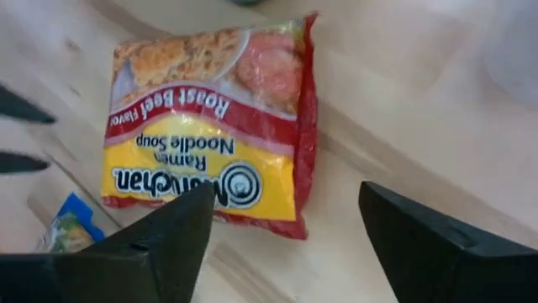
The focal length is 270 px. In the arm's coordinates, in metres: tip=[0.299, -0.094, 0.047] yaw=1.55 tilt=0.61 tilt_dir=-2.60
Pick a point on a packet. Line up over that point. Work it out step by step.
Packet: at (213, 116)
Where the gripper would land: (311, 194)
Error right in the picture ≈ -0.047 m
Error up in the picture ≈ 0.040 m
Picture right, in the arm's axes = (cos(yaw), sin(yaw)) = (cos(1.55), sin(1.55)) = (0.021, 1.000)
Picture up, in the arm's axes = (-sin(yaw), cos(yaw)) = (-1.000, 0.021)
Move = error right × picture right + error up × picture up = -0.047 × (0.021, 1.000) + 0.040 × (-1.000, 0.021) = (-0.041, -0.046) m
Target = tip + move = (0.299, -0.094) + (-0.041, -0.046) = (0.258, -0.140) m
Length of the move = √((-0.041)² + (-0.046)²) = 0.062 m
Already lined up (within 0.02 m)? 0.062 ≥ 0.02, so no
